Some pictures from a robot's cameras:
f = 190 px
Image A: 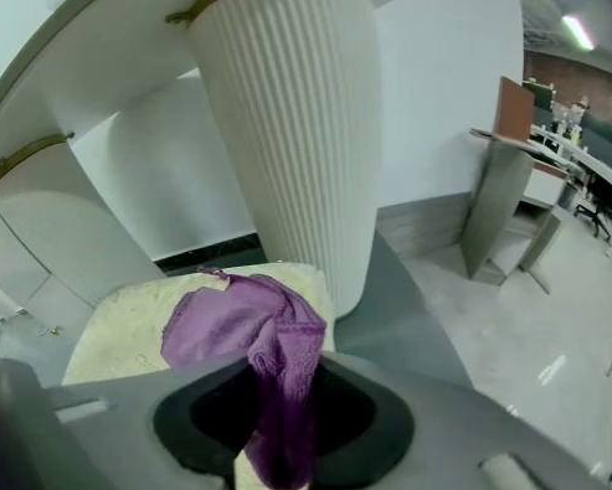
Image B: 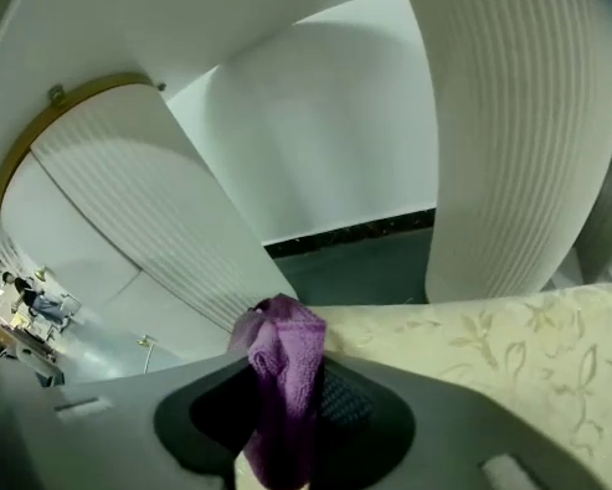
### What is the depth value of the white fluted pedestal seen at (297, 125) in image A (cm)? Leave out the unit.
20.4

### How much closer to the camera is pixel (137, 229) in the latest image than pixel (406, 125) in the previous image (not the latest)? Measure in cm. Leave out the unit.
45.9

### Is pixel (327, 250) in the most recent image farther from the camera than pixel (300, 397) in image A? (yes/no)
yes

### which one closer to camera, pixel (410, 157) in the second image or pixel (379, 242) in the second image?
pixel (410, 157) in the second image

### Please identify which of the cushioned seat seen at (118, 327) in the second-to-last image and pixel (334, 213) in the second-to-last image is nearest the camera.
cushioned seat seen at (118, 327) in the second-to-last image

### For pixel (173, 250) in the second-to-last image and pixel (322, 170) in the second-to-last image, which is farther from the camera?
pixel (173, 250) in the second-to-last image

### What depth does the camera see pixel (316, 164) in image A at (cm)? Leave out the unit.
23.9

